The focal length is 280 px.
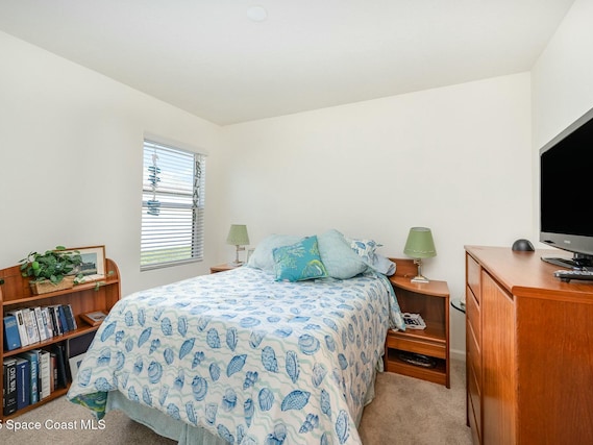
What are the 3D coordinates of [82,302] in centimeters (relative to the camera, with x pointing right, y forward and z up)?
(-177, 232, -66)

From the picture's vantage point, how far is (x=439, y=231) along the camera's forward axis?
258cm

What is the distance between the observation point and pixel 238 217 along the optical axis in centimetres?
366

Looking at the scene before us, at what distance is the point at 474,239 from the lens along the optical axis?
2.45m

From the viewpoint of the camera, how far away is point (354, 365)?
1.44 meters

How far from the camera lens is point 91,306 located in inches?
93.6

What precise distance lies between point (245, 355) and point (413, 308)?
6.48ft

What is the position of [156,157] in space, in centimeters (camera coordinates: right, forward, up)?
(-150, 301, 69)

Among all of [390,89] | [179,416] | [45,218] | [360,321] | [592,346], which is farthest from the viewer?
[390,89]

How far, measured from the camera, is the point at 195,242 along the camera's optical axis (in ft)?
11.7

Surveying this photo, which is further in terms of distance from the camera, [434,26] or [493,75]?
[493,75]

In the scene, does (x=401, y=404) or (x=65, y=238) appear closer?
(x=401, y=404)

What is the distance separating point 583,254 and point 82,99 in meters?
3.30

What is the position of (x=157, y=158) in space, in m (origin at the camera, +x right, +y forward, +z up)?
(-1.49, 3.02, 0.69)

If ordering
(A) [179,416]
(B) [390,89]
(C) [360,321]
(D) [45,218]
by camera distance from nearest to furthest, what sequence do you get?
(A) [179,416] → (C) [360,321] → (D) [45,218] → (B) [390,89]

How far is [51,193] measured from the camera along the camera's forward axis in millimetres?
2160

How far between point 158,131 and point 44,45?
1.06 meters

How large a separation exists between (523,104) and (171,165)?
3.43 meters

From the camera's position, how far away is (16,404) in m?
1.75

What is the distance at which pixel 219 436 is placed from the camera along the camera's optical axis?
3.81 feet

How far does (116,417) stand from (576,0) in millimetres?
3579

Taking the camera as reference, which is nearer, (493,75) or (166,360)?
(166,360)

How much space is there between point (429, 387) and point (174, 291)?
6.39ft
